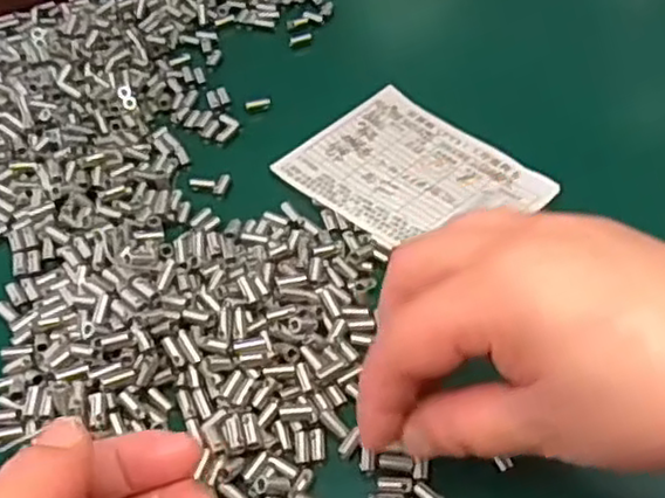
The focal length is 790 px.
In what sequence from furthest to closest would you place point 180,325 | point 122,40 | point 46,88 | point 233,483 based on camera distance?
point 122,40 → point 46,88 → point 180,325 → point 233,483

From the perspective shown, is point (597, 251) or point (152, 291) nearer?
point (597, 251)

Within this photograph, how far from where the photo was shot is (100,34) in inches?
16.84

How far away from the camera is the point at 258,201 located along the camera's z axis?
0.37m

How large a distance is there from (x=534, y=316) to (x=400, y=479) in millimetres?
106

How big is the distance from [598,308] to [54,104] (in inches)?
11.53

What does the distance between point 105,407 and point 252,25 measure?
253 millimetres

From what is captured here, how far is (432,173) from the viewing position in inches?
14.97

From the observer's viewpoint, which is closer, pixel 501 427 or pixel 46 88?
pixel 501 427

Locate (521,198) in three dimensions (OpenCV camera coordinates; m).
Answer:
(0.090, -0.024, 0.369)

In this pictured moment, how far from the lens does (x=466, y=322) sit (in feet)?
0.69

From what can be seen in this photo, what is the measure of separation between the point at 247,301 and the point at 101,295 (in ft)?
0.19

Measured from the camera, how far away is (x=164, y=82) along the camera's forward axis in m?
0.42

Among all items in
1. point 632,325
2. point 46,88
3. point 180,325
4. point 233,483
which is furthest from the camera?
point 46,88

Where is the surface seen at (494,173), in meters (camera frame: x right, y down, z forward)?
(0.079, -0.037, 0.379)

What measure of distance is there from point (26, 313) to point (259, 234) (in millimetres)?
101

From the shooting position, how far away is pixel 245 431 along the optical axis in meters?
0.29

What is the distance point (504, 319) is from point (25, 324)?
0.681 ft

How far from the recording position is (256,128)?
40.4cm

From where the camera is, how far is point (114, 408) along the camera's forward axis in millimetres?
294

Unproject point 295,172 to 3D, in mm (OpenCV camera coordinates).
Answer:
(-17, -37, 375)

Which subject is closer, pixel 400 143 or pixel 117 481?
pixel 117 481

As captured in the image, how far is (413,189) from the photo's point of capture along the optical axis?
0.37 m
